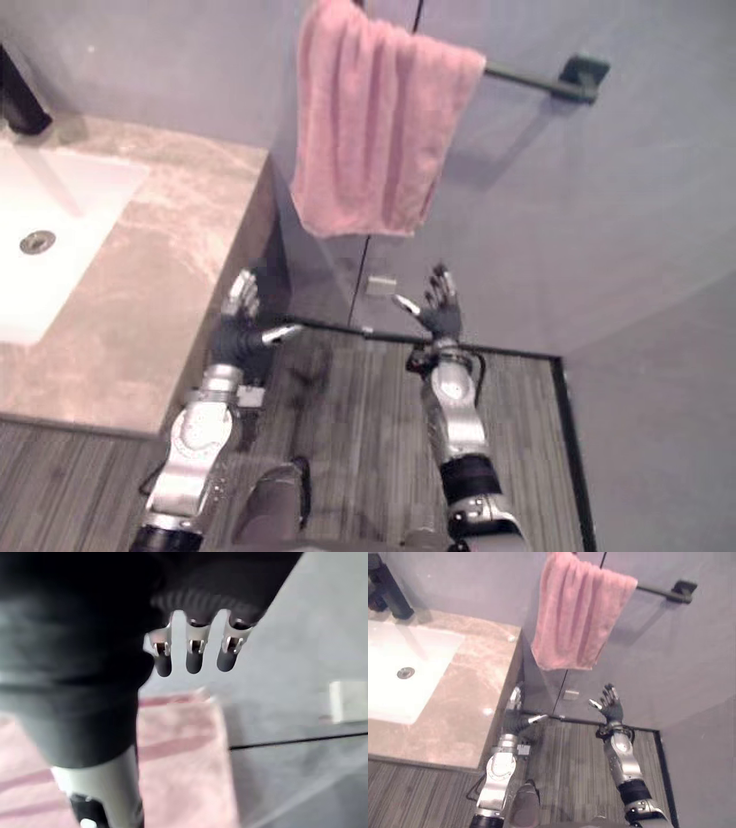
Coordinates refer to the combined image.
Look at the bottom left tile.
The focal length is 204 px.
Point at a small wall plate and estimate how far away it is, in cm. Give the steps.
Pixel: (352, 701)
Edges: (350, 679), (354, 722)
Size in pixels = sqrt((354 - 350)^2 + (722 - 679)^2) = 43 px
Real size: about 9.7 cm
Depth = focal length * real size / size in pixels = 204 * 9.7 / 43 = 46.0 cm
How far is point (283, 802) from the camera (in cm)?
40.9
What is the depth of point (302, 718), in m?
0.430
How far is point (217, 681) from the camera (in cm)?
40.1
